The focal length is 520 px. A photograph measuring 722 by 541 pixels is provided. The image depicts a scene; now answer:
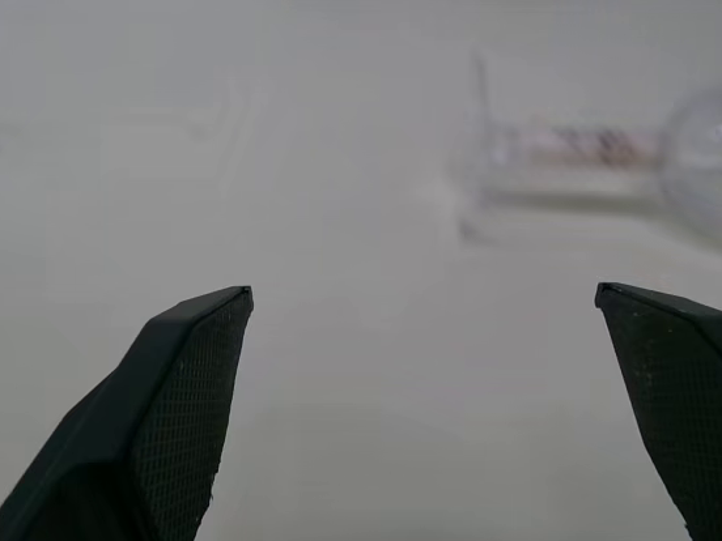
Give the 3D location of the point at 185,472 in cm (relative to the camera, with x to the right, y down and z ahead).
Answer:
(-2.3, 2.7, 7.0)

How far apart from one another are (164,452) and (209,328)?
2.1cm

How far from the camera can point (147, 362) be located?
0.069 meters

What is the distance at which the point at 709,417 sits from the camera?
6.9 centimetres

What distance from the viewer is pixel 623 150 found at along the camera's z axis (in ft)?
0.857

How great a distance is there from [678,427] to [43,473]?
0.085 meters

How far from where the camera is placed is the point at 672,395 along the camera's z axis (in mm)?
77

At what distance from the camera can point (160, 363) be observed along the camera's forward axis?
68mm

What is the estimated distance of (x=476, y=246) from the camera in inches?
9.62

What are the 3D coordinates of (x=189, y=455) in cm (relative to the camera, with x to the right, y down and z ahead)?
(-2.3, 2.5, 7.1)

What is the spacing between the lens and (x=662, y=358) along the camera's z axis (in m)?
0.081

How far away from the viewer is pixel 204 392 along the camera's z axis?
0.077 metres

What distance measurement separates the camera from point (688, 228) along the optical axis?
0.800 feet

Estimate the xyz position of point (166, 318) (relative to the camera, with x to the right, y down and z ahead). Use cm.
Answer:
(-2.9, 0.7, 7.8)
